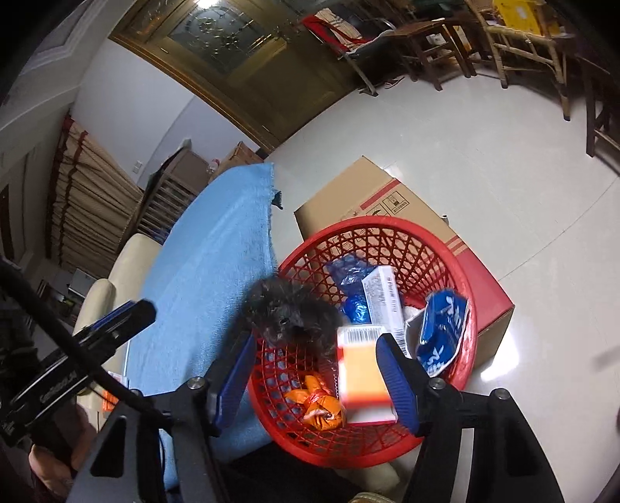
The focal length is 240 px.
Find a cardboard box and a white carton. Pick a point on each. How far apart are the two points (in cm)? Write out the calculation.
Cardboard box: pixel (372, 194), depth: about 44.7 cm
White carton: pixel (382, 300), depth: about 23.9 cm
Difference in the image plane: about 19.1 cm
Depth difference = 44.7 - 23.9 = 20.8 cm
Total distance = sqrt(difference in the image plane^2 + depth difference^2) = sqrt(19.1^2 + 20.8^2) = 28.2 cm
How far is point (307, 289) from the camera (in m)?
0.279
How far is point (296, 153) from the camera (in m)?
1.990
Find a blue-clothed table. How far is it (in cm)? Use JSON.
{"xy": [217, 248], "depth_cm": 33.5}
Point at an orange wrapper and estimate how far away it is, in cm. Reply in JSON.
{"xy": [322, 402], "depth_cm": 22.4}
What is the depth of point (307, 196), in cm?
149.1
